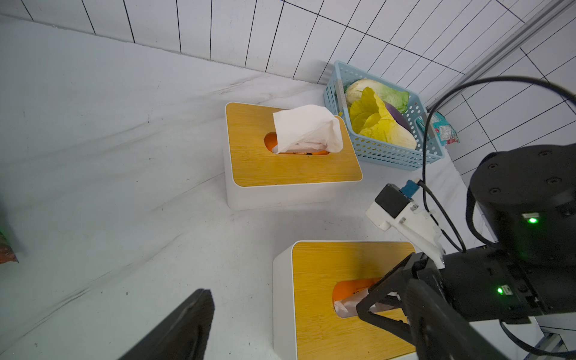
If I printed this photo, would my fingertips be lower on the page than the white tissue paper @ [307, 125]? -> yes
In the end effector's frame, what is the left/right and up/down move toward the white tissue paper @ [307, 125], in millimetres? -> 12 mm to the right / 30 mm up
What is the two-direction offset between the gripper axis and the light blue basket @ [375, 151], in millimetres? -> 173 mm to the right / 63 mm down
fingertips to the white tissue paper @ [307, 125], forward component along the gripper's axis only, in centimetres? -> 20.0 cm
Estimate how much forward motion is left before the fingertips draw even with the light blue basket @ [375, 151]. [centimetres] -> 37.1 cm
